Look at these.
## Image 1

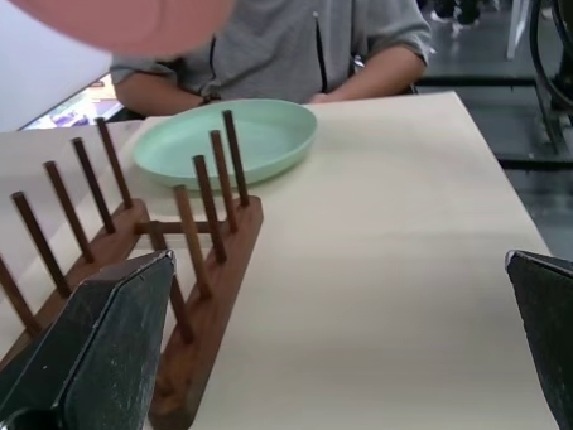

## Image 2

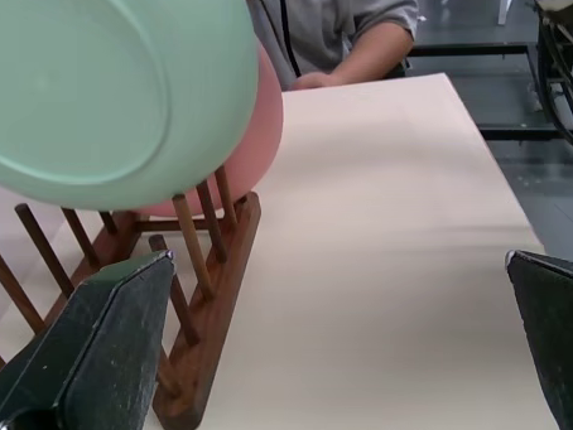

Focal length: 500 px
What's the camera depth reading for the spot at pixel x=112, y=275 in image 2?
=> 0.082 meters.
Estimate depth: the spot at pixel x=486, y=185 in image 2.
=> 0.405 meters.
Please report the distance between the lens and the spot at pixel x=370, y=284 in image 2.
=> 0.330 meters.
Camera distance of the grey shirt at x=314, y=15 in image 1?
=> 0.927 meters.
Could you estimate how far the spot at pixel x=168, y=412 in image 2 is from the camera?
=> 0.258 meters.
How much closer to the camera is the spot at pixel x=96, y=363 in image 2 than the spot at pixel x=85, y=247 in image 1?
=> 0.293 meters.
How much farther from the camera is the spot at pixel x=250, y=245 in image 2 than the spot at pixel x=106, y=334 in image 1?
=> 0.311 meters.
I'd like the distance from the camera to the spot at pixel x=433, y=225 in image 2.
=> 0.373 meters.
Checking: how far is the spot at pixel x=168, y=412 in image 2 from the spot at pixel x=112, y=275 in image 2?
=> 0.204 meters.
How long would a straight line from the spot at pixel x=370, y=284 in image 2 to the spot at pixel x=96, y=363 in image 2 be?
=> 0.278 meters.
